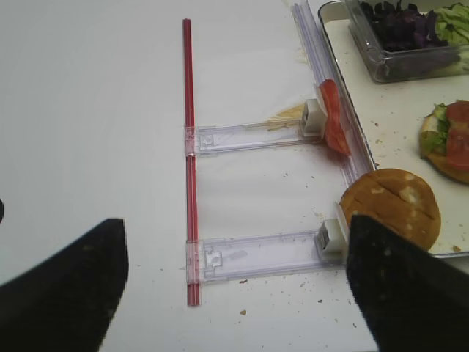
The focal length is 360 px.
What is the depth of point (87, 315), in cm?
9.3
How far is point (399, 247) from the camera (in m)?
0.09
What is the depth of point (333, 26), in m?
0.51
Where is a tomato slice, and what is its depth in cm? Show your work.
Pixel: (335, 141)
Edges: (324, 80), (339, 151)
Size in the image = √((339 − 324)² + (151 − 80)²) = 73 px
Real size ≈ 7.8 cm
Distance = focal length × real size / size in the image = 360 × 7.8 / 73 = 38.5 cm
